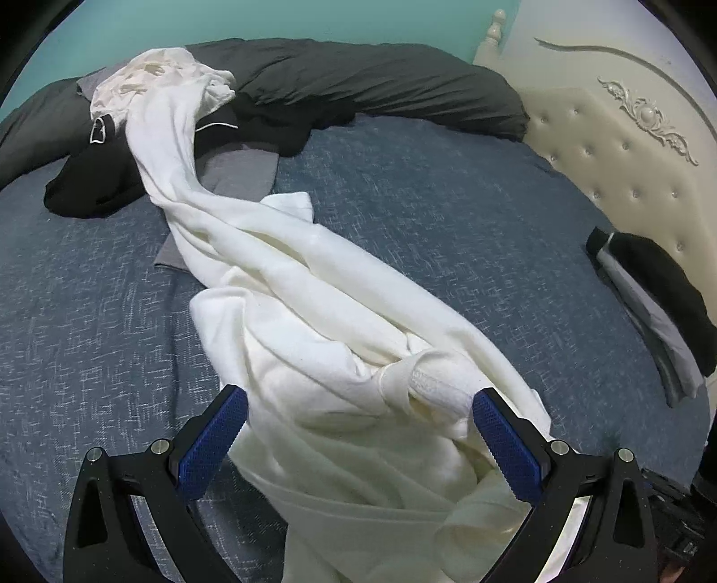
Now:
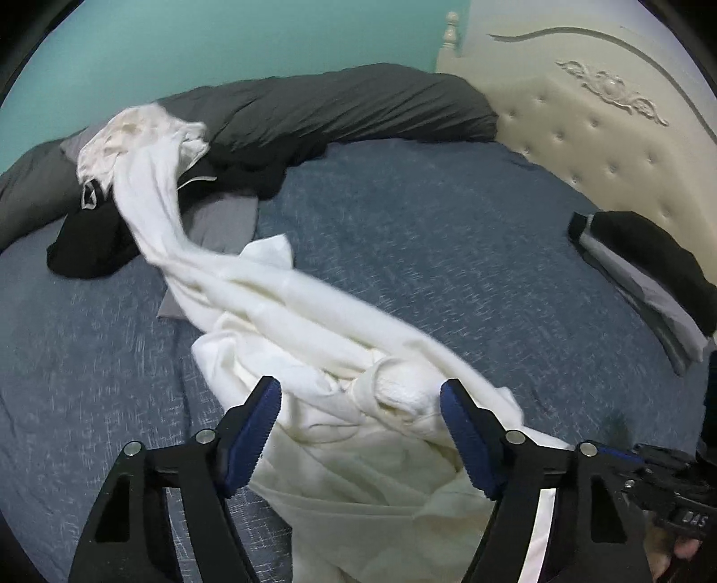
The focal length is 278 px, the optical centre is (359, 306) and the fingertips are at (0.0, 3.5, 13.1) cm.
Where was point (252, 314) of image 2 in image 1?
[268, 272]
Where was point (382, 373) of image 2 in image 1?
[422, 366]
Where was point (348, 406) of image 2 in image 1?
[375, 397]
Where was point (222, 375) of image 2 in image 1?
[224, 339]
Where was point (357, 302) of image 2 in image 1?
[396, 276]
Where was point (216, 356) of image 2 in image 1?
[219, 316]
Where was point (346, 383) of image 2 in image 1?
[373, 369]
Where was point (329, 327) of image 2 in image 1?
[358, 300]
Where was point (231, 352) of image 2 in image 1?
[238, 313]
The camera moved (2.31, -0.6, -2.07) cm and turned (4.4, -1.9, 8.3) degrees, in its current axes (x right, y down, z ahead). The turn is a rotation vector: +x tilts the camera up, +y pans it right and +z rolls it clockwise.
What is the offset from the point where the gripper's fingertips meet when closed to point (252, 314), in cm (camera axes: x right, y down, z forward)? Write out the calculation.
Match in image 1: (268, 272)
Lens distortion: too large to triangulate
Depth: about 16.6 cm
Right of the camera: about -6.7 cm
Down from the camera: about 0.5 cm
From the fingertips = (right, down, depth) - fingertips = (-6.7, 0.5, 16.6) - (0.0, 3.5, 13.1) = (-6.7, -3.0, 3.5) cm
Between the fingers? no
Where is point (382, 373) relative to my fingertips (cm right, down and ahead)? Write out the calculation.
Match in image 1: (422, 366)
Lens distortion: small
Corrected for the turn = (422, 366) rotated by (-4.4, 1.9, -8.3) degrees = (443, 379)
Disparity in x = 443 - 382 = 61 px
Pixels from centre = 443 - 359 = 84 px
Depth = (focal length * move right - pixels from centre * move ahead) / disparity = (278 * 2.31 - 84 * (-2.07)) / 61 = (642.18 - (-173.88)) / 61 = 816.06 / 61 = 13.4 cm
Right of the camera = (x - centre x) * depth / focal length = (382 - 359) * 13.4 / 278 = 1.1 cm
Down from the camera = (y - centre y) * depth / focal length = (373 - 306) * 13.4 / 278 = 3.2 cm
From the fingertips = (right, down, depth) - fingertips = (1.1, 3.2, 13.4) - (0.0, 3.5, 13.1) = (1.1, -0.3, 0.3) cm
Between the fingers? yes
